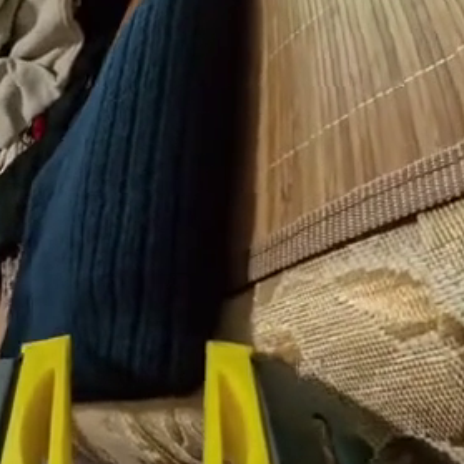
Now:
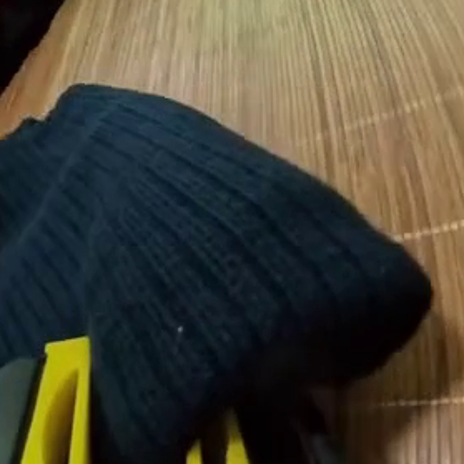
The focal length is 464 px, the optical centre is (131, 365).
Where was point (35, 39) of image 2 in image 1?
out of view
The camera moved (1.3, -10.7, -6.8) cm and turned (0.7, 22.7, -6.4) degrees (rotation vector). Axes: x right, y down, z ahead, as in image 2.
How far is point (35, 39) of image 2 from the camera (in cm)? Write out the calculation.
Same point in image 1: out of view, so can't triangulate
Depth ≈ 59.4 cm
